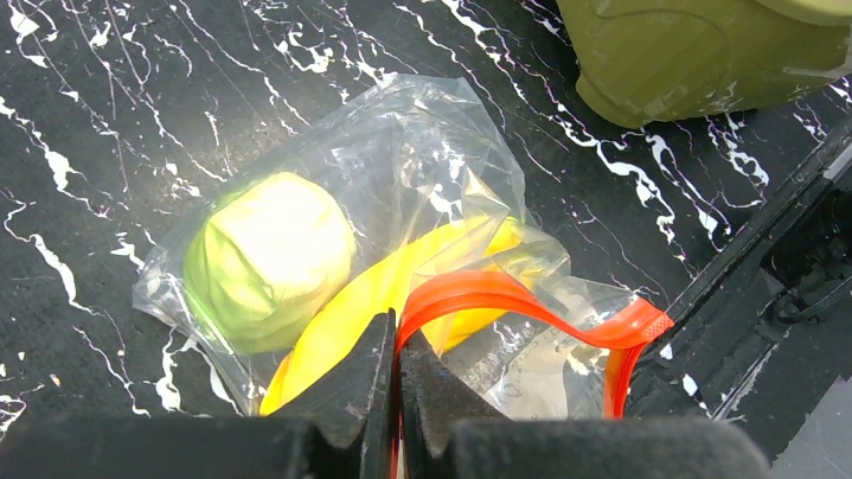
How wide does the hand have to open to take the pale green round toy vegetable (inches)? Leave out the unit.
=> 3.5
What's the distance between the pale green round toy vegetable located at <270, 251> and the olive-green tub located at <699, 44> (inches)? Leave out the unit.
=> 11.7
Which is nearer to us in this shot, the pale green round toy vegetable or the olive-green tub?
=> pale green round toy vegetable
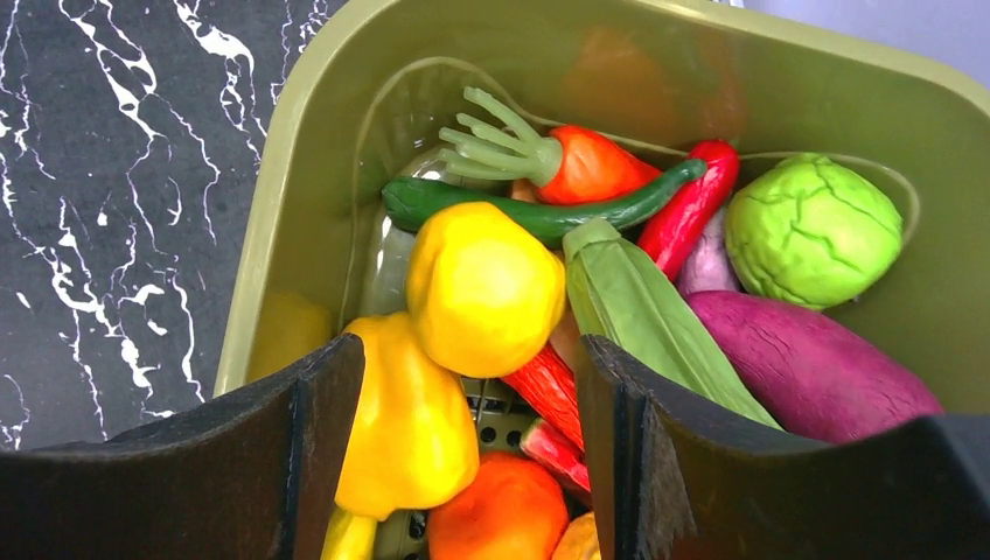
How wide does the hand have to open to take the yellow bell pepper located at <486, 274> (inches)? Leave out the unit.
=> 2.6
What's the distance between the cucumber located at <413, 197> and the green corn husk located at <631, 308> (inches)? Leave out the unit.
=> 5.0
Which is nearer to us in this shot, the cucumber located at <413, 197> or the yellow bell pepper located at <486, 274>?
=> yellow bell pepper
